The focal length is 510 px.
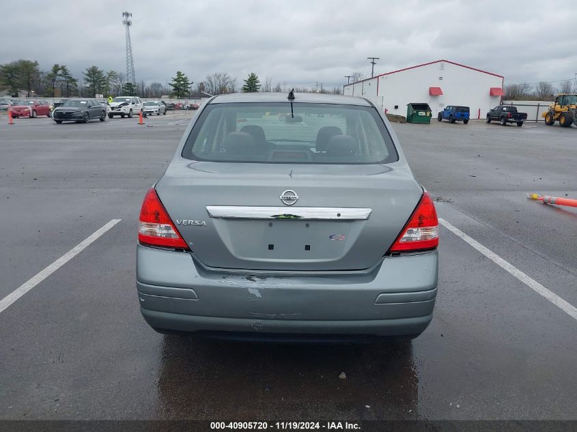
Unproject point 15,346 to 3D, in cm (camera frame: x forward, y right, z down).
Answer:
(353, -189, 90)

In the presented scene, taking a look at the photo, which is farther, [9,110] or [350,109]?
[9,110]

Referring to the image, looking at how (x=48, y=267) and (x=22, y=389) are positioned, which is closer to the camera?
(x=22, y=389)

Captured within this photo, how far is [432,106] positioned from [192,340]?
210ft

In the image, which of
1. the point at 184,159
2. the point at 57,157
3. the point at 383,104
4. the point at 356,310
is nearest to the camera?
the point at 356,310

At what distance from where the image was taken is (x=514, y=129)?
129 feet

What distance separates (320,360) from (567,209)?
6.62m

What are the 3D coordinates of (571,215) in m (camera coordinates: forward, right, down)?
(7.86, 4.38, -0.01)

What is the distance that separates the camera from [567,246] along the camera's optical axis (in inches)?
244

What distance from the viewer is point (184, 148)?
11.7 feet

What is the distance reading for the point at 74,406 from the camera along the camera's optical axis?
113 inches

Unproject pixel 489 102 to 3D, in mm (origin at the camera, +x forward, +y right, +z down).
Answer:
(63906, 25206, -14232)

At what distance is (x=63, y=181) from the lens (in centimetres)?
1034

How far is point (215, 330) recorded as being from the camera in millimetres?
2859

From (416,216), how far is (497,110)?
49.6 metres

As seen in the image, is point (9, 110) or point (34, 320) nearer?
point (34, 320)

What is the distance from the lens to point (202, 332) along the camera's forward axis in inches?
114

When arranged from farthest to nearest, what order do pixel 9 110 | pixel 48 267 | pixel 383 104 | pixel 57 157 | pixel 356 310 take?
1. pixel 383 104
2. pixel 9 110
3. pixel 57 157
4. pixel 48 267
5. pixel 356 310

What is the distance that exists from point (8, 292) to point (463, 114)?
156 feet

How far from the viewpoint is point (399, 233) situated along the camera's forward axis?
2.86 m

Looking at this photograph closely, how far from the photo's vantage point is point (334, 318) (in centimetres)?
278

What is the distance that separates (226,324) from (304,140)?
198 cm

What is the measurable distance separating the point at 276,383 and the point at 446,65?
214 ft
